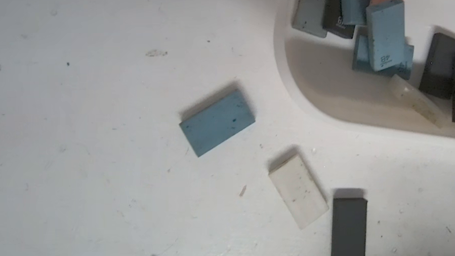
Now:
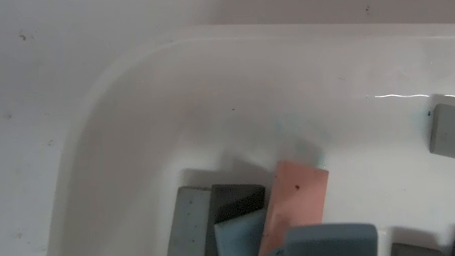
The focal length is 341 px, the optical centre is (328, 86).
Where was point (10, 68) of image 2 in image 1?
out of view
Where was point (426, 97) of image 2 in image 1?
out of view
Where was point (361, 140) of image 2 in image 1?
out of view
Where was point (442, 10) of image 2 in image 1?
out of view
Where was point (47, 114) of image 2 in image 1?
out of view
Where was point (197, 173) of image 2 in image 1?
out of view
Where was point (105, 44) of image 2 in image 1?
out of view
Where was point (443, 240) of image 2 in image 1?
out of view
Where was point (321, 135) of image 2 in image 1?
out of view
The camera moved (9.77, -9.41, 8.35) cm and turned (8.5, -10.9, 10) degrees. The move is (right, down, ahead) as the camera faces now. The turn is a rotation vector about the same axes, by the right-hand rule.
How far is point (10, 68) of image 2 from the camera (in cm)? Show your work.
Same point in image 1: out of view, so can't triangulate
Depth by eye ≈ 19.1 cm
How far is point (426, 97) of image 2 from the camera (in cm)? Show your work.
Same point in image 1: out of view, so can't triangulate
Depth by eye ≈ 18.6 cm
